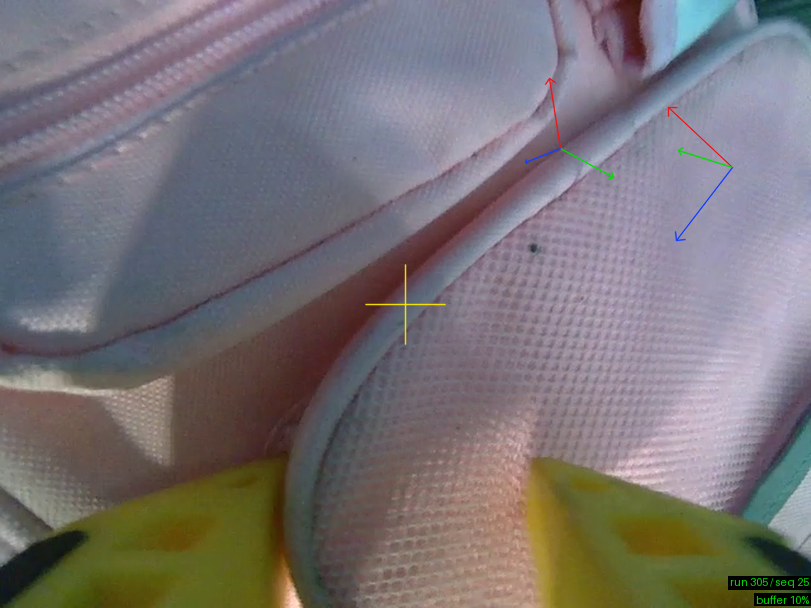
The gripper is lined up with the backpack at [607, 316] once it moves 1.4 inches to the right and 1.1 inches up.
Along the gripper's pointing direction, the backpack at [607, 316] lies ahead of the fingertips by 0.6 inches.
